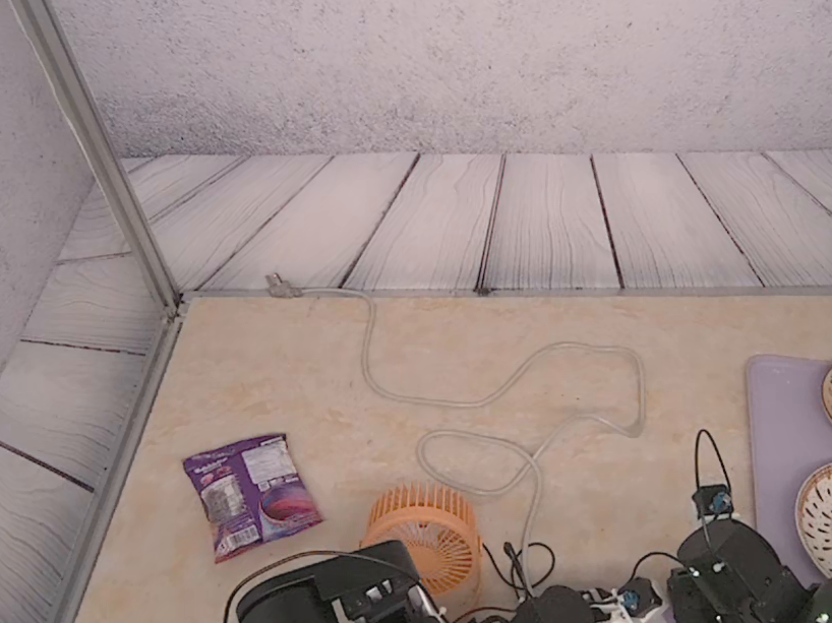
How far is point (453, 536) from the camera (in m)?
0.84
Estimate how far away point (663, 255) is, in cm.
121.5
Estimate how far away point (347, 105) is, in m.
1.03
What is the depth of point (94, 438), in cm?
106.0
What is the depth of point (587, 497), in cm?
100.5
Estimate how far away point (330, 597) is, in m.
0.52
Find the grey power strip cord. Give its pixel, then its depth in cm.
(457, 453), 104.5 cm
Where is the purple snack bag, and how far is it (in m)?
(254, 492), 0.969 m
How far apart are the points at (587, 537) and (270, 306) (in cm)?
62.5
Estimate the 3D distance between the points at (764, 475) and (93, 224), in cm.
97.3
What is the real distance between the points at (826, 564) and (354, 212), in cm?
79.7
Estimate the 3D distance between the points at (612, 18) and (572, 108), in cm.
12.7
